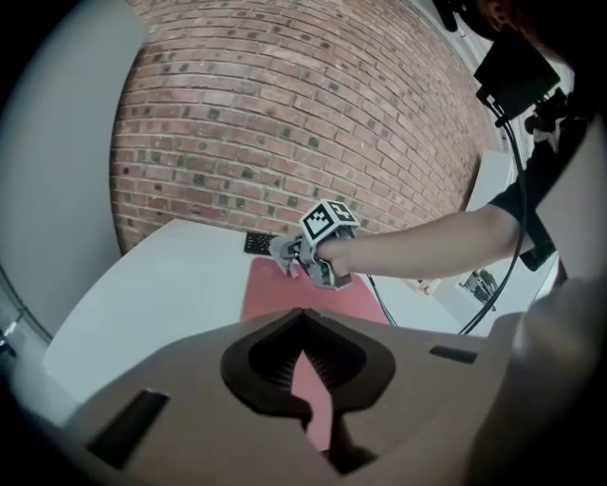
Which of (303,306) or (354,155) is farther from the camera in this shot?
(354,155)

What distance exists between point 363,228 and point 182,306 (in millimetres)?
738

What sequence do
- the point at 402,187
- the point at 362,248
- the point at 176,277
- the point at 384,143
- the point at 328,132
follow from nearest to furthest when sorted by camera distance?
the point at 362,248 < the point at 176,277 < the point at 328,132 < the point at 384,143 < the point at 402,187

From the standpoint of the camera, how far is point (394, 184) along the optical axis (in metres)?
0.60

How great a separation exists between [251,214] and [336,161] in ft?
1.27

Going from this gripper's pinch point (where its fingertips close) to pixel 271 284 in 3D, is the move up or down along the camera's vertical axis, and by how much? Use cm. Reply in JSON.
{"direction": "down", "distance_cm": 5.8}

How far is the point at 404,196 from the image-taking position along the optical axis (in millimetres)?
645

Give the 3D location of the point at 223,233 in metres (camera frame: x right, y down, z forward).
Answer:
(-0.292, -0.029, 0.491)

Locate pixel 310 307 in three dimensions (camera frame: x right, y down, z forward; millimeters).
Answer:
(20, 159, 323)

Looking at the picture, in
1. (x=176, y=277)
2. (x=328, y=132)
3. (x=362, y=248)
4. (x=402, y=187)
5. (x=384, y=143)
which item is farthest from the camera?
(x=402, y=187)

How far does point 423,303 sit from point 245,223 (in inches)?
32.53

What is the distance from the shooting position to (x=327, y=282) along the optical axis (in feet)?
0.88

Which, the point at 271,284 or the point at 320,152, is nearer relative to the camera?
the point at 271,284

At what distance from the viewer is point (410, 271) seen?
18.0 centimetres

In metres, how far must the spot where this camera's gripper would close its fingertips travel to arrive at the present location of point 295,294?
0.25

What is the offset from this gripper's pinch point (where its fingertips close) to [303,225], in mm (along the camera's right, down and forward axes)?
(-6, -83, 160)

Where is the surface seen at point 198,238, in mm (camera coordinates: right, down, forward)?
(-336, -7, 406)

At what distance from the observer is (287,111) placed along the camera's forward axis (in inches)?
15.19

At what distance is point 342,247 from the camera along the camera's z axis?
237 millimetres

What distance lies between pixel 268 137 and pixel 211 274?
0.46m

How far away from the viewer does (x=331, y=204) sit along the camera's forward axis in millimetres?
252

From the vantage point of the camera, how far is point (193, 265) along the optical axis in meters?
0.31

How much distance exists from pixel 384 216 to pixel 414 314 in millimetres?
480

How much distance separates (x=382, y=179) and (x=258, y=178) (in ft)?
1.78

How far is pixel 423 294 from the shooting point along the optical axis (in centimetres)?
51.4

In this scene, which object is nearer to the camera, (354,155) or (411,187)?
(354,155)

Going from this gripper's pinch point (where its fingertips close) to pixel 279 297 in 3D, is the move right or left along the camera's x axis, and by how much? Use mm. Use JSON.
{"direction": "left", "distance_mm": 61}
